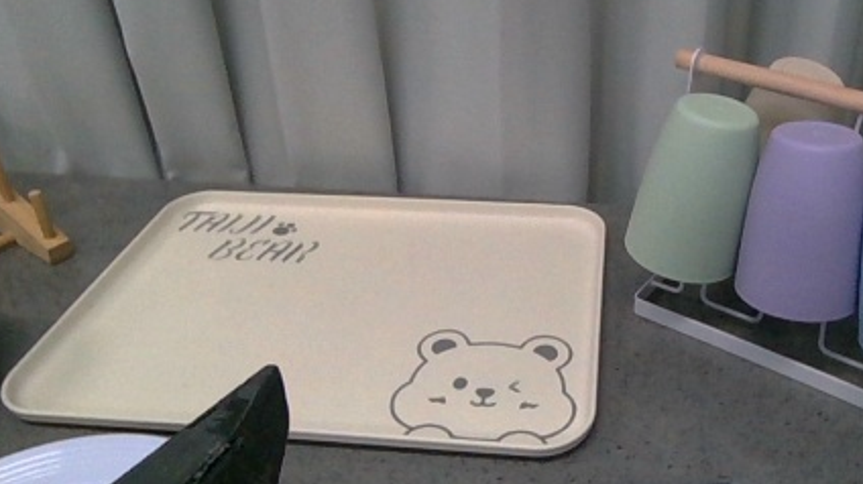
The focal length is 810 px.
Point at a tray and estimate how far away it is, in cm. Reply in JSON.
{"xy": [422, 322], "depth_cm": 58.0}
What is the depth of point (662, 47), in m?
0.66
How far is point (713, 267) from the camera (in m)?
0.52
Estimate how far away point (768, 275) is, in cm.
48.6
